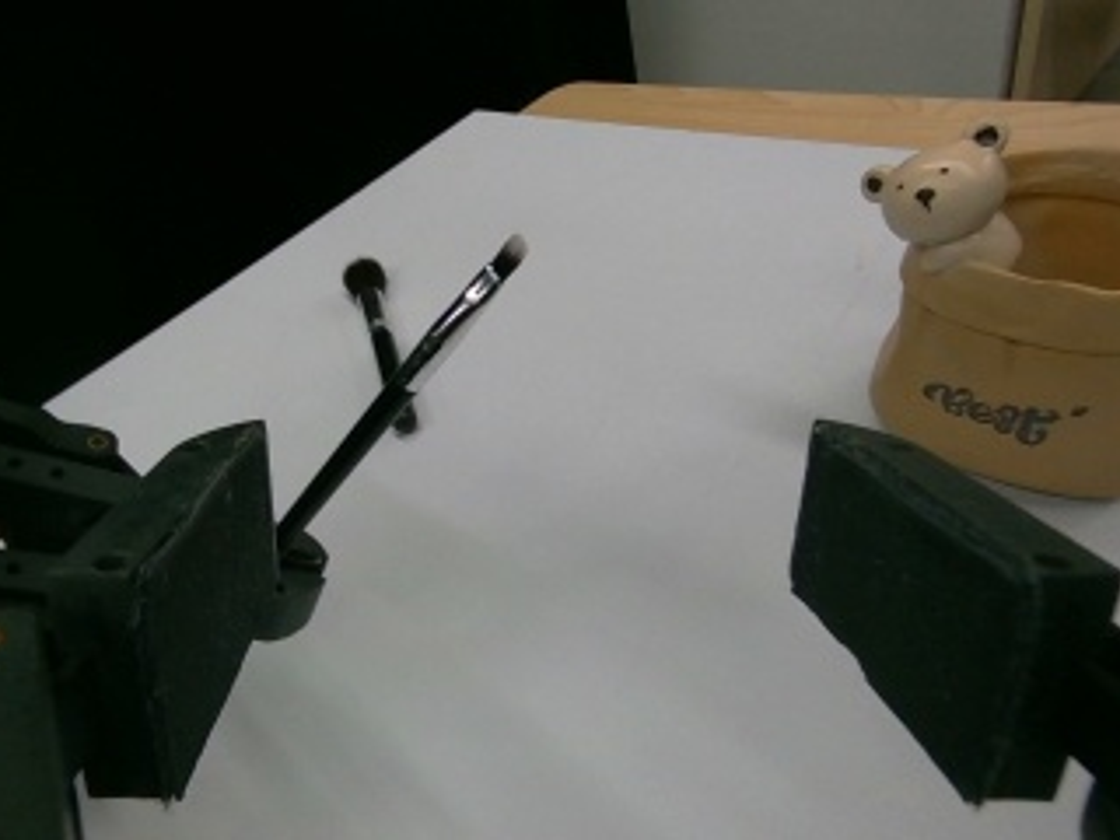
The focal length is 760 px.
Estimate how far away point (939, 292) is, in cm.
20.6
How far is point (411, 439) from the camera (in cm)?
33.6
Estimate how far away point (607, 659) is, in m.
0.232
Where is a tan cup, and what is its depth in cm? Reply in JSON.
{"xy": [1044, 358], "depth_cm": 19.4}
